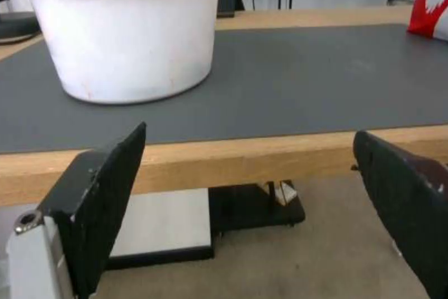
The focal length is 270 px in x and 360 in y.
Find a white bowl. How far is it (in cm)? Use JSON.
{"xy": [128, 41], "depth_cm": 26.6}
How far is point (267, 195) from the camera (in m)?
1.409
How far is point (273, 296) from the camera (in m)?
1.086
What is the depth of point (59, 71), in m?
0.303
